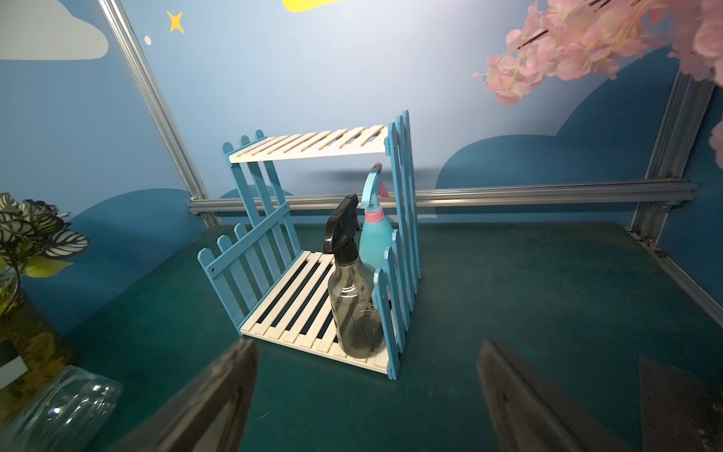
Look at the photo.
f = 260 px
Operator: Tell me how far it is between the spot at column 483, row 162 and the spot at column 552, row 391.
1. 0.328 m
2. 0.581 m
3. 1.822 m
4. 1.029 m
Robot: 2
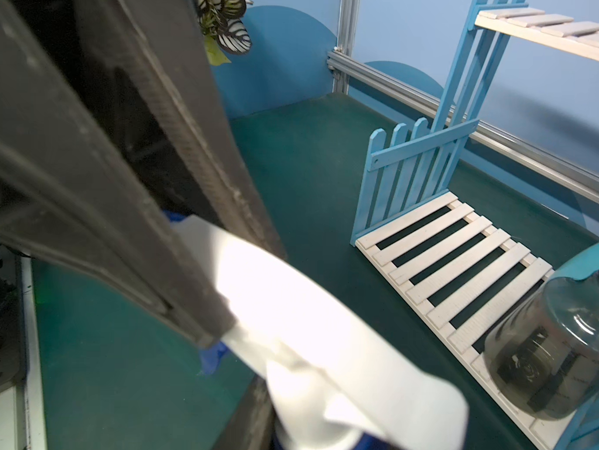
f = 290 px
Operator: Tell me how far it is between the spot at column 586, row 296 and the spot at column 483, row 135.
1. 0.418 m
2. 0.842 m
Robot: 1
